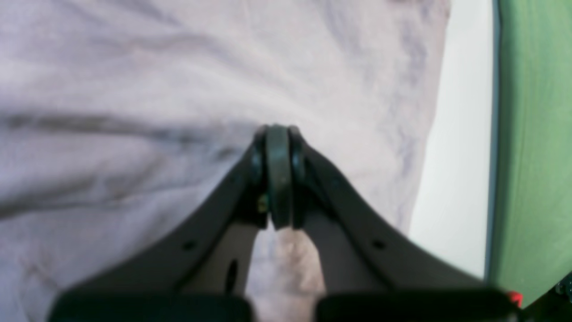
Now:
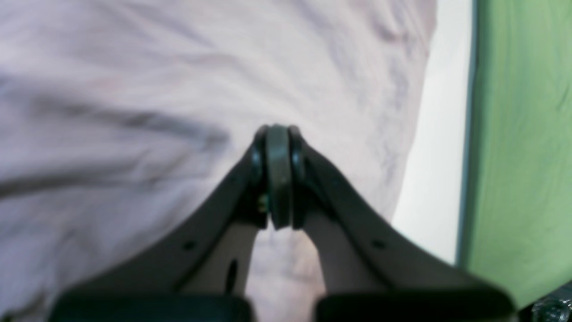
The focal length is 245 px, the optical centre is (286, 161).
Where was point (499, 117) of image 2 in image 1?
[534, 86]
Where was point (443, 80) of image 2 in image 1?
[467, 46]
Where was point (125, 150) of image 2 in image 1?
[85, 163]
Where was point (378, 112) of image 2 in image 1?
[390, 91]
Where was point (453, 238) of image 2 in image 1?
[482, 230]
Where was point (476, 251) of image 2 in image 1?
[508, 242]
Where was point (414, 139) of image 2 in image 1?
[433, 121]
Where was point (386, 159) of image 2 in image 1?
[401, 147]
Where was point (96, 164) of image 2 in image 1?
[51, 183]
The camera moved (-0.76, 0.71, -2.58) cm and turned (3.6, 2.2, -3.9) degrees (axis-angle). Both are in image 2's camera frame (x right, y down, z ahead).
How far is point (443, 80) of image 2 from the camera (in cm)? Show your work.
In image 1: (467, 46)
Lens distortion: small
With the camera's turn undone = (467, 46) rotated by (-3.6, -2.2, 3.9) degrees = (455, 79)
Parallax in x = 455 − 443 = 12 px
Pixels from centre = 455 − 286 = 169 px
Depth = (focal length × move right − pixels from centre × move ahead) ÷ parallax = (245 × (-0.76) − 169 × (-2.58)) ÷ 12 = (-186.2 − (-436.02)) ÷ 12 = 249.82 ÷ 12 = 20.8 cm
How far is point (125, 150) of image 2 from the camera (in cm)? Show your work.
In image 1: (85, 163)
Lens distortion: small
With the camera's turn undone = (85, 163) rotated by (-3.6, -2.2, 3.9) degrees = (68, 164)
Parallax in x = 68 − 125 = -57 px
Pixels from centre = 68 − 286 = -218 px
Depth = (focal length × move right − pixels from centre × move ahead) ÷ parallax = (245 × (-0.76) − (-218) × (-2.58)) ÷ (-57) = (-186.2 − 562.44) ÷ (-57) = -748.64 ÷ (-57) = 13.1 cm
